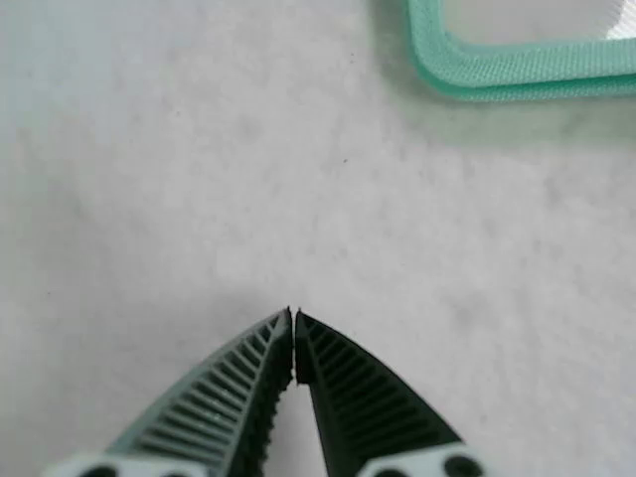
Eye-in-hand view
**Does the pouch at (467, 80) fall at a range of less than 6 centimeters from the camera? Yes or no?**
no

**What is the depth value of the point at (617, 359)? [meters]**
Somewhere near 0.154 meters.

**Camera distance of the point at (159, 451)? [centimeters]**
8.1 centimeters from the camera.

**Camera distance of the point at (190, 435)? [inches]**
3.3 inches, roughly.

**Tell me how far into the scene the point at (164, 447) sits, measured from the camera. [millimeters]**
It's 81 millimeters away.

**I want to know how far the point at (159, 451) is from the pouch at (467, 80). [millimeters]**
About 148 millimeters apart.

